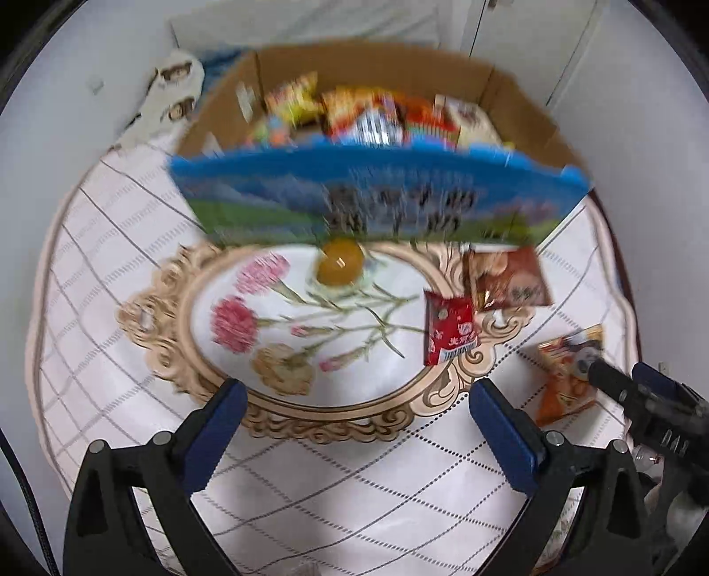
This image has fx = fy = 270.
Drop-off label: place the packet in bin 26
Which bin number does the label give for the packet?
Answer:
The label says the packet goes in bin 26.
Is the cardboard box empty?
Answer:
No, it has packets inside.
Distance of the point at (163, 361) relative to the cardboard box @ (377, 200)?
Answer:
~0.236 metres.
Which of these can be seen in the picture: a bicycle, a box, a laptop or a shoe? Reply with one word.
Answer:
Box
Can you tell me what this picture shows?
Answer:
A gripper reaches over a white tablecloth with a floral design, where a few small wrapped packets and a yellow cup lie in front of a cardboard box of colourful packets.
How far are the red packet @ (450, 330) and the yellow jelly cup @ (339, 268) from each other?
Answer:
~0.106 metres.
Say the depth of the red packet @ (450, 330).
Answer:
~0.216 metres.
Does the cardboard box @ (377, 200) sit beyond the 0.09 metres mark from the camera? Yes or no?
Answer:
Yes.
